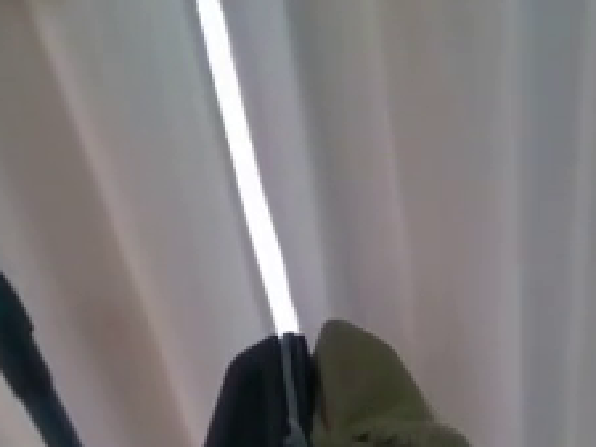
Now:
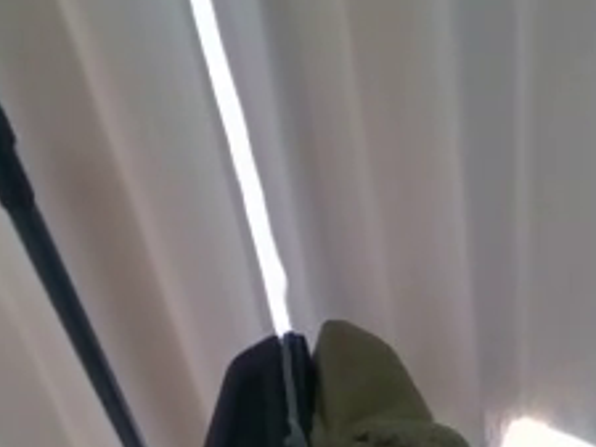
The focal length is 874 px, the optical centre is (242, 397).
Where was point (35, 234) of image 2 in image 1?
[53, 420]
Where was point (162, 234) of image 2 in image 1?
[187, 371]
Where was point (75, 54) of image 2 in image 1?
[96, 192]
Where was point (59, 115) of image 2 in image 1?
[77, 255]
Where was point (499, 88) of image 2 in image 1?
[561, 226]
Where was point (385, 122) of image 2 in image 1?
[435, 262]
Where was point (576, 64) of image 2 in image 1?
out of view
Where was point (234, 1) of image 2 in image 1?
[277, 147]
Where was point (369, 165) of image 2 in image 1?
[415, 303]
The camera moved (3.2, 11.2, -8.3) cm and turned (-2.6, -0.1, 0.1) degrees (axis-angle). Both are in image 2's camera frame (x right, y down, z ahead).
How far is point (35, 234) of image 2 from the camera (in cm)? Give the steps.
Same point in image 1: (53, 420)
Lens distortion: small
With the camera's turn undone = (53, 420) rotated by (2.6, 0.1, -0.1) degrees = (55, 381)
Disparity in y = 381 - 234 = 147 px
Pixels from centre = 381 - 397 = -16 px
Depth = (focal length · move down - pixels from centre · move ahead) / disparity = (874 · 11.2 - (-16) · (-8.3)) / 147 = (9788.8 - 132.8) / 147 = 9656 / 147 = 65.7 cm
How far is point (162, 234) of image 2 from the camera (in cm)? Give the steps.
Same point in image 1: (187, 371)
Lens distortion: small
With the camera's turn undone = (187, 371) rotated by (2.6, 0.1, -0.1) degrees = (188, 331)
Disparity in y = 331 - 234 = 97 px
Pixels from centre = 331 - 397 = -66 px
Depth = (focal length · move down - pixels from centre · move ahead) / disparity = (874 · 11.2 - (-66) · (-8.3)) / 97 = (9788.8 - 547.8) / 97 = 9241 / 97 = 95.3 cm
